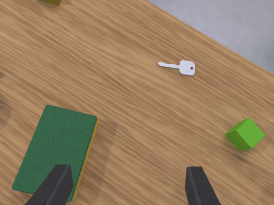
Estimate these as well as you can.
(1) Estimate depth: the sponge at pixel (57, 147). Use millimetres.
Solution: 212
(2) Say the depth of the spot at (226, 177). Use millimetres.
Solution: 246
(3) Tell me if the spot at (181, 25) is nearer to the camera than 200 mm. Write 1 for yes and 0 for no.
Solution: 0
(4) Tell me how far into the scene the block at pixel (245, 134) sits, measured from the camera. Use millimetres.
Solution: 238
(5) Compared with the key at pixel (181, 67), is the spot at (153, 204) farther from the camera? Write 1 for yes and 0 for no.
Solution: 0
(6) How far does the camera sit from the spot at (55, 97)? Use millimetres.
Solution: 257
